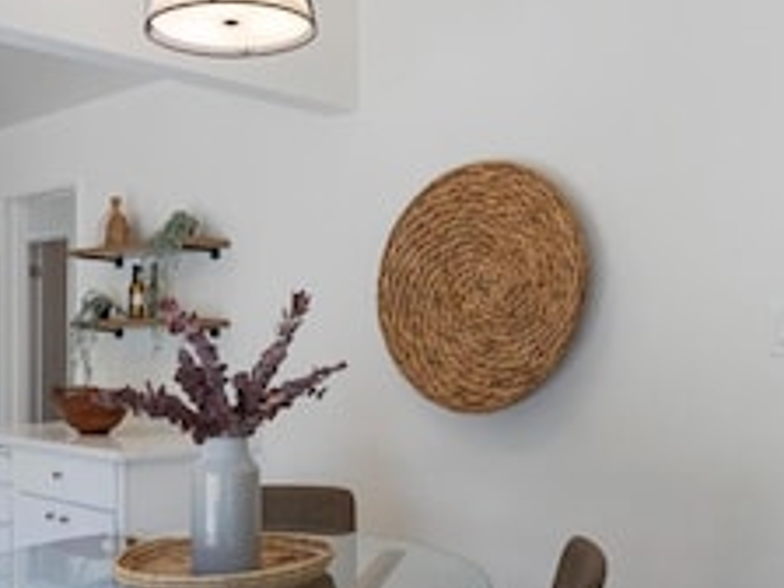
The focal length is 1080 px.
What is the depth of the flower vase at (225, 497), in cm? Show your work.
Edges: (225, 435), (225, 575)
Real size ≈ 29.1 cm
Apparent size = 575 - 435 = 140 px
Depth = focal length * real size / apparent size = 1080 * 29.1 / 140 = 224.5 cm
